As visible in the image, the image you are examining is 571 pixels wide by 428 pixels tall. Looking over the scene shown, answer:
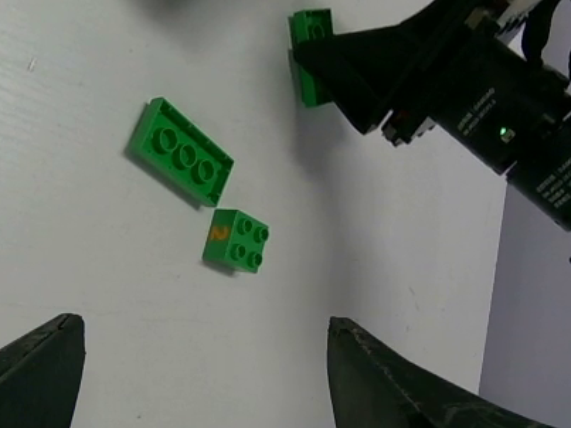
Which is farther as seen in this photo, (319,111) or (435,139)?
(435,139)

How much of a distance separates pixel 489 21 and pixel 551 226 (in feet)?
1.757

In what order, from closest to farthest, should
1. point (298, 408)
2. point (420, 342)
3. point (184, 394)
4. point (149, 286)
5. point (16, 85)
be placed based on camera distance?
point (16, 85) → point (149, 286) → point (184, 394) → point (298, 408) → point (420, 342)

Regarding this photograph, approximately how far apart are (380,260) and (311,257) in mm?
107

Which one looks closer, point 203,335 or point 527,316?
point 203,335

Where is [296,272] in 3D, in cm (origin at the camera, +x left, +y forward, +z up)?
(-0.8, 40.9, -4.3)

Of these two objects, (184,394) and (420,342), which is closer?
(184,394)

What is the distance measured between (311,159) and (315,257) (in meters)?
0.073

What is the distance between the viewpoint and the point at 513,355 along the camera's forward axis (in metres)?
0.766

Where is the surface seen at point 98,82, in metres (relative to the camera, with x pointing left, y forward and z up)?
(0.093, 0.276, 0.065)

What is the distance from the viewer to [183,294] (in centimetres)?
32.3

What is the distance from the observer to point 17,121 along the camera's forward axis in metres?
0.242

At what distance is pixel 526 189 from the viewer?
33.5 centimetres

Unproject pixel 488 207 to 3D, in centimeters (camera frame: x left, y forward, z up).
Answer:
(-24.5, 71.2, 0.6)

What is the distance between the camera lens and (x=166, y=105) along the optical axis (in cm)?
29.5

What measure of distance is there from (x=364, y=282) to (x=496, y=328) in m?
0.383

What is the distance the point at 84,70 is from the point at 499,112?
0.729ft

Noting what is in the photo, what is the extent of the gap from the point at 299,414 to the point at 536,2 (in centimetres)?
30.7

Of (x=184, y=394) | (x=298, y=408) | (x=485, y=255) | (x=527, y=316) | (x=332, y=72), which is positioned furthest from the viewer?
(x=527, y=316)

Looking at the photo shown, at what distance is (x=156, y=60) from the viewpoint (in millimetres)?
304

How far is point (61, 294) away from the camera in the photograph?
260 millimetres

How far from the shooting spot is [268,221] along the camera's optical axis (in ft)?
1.257

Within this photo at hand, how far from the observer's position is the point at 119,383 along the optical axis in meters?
0.288
